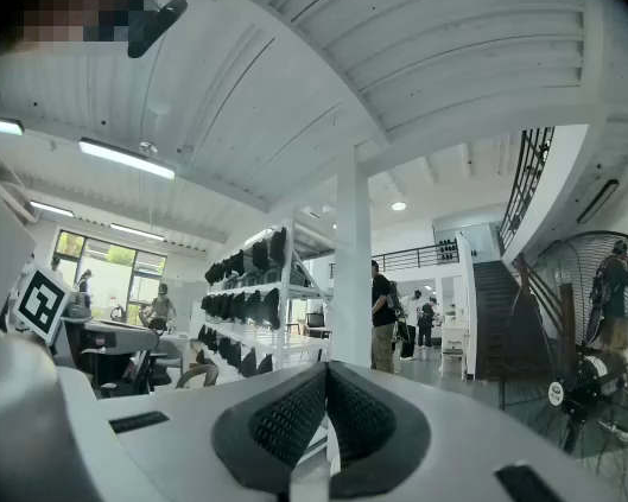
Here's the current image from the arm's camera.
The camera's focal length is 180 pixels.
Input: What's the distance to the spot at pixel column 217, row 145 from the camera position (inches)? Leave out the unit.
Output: 67.1
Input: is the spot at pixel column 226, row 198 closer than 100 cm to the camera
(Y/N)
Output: N
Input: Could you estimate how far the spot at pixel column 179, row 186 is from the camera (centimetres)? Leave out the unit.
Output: 237.5
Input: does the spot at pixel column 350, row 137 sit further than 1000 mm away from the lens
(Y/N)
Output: Y
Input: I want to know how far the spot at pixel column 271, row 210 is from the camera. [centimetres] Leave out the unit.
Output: 257.3
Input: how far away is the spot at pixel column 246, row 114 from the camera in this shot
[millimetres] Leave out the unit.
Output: 1403
